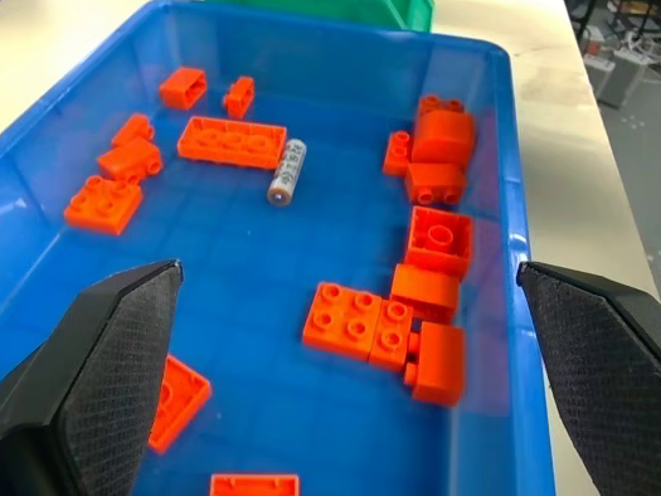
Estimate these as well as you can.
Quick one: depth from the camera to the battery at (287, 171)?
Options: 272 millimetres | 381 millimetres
272 millimetres
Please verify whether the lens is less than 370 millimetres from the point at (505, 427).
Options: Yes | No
Yes
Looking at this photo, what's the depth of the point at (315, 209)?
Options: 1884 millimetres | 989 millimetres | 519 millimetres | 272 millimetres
272 millimetres
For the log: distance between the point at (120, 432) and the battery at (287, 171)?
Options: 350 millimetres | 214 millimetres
214 millimetres
